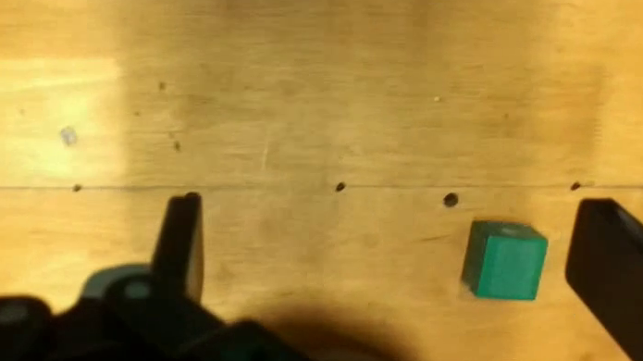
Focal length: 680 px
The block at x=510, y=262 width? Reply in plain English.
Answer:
A grasp on the block at x=510, y=262 requires a jaw opening of about 4.5 cm.
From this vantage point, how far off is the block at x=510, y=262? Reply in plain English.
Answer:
The camera sees the block at x=510, y=262 at a depth of 40.2 cm.
